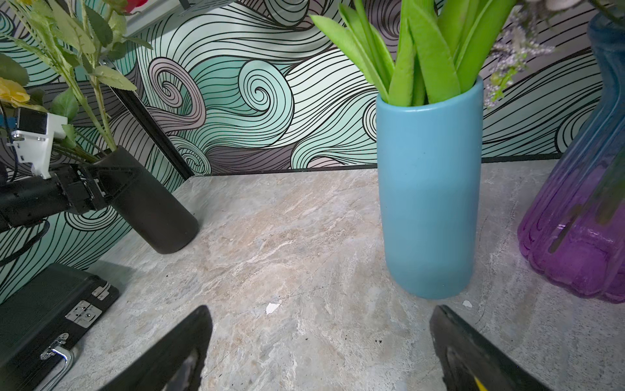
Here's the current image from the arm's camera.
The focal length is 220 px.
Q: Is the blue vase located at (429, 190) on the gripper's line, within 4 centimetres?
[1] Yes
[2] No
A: 2
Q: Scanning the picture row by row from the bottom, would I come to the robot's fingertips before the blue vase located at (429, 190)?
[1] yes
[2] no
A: 1
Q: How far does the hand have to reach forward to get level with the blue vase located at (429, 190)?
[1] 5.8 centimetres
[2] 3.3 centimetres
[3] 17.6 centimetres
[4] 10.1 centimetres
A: 4
